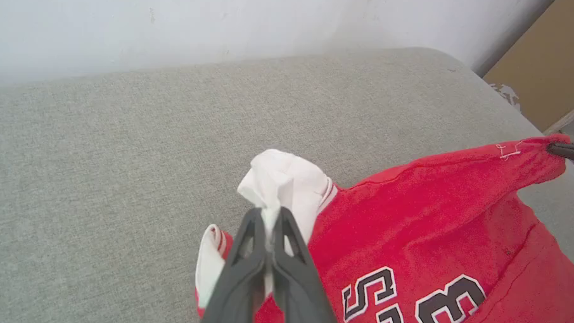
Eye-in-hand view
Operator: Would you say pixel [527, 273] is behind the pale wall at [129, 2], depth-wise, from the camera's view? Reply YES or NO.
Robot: NO.
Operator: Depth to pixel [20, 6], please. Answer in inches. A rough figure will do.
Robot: 14 in.
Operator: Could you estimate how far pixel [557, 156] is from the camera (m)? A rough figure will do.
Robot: 0.31 m.
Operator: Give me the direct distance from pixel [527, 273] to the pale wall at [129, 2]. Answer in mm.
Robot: 546 mm.
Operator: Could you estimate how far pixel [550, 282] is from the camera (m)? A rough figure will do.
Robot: 0.30 m.
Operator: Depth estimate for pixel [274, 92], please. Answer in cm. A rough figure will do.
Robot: 37 cm.
